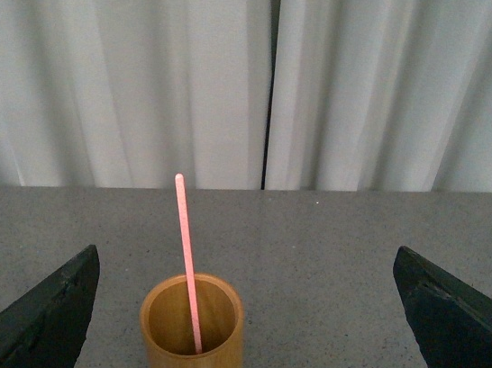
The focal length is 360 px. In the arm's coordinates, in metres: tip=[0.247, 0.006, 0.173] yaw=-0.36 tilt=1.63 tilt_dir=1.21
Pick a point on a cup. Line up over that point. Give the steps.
Cup: at (177, 366)
Where the gripper would land: below the picture
Offset right in the picture ≈ -0.035 m
Offset up in the picture ≈ 0.082 m
Picture right, in the arm's axes = (cos(yaw), sin(yaw)) = (cos(-0.36), sin(-0.36)) = (0.936, -0.352)
Picture up, in the arm's axes = (-sin(yaw), cos(yaw)) = (0.352, 0.936)
Move = offset right * picture right + offset up * picture up = -0.035 * (0.936, -0.352) + 0.082 * (0.352, 0.936) = (-0.004, 0.089) m
Goal = tip + move = (0.247, 0.006) + (-0.004, 0.089) = (0.243, 0.095) m
Length of the move = sqrt((-0.004)^2 + 0.089^2) = 0.089 m
Lined up before the move (within 0.02 m)? 0.089 >= 0.02, so no
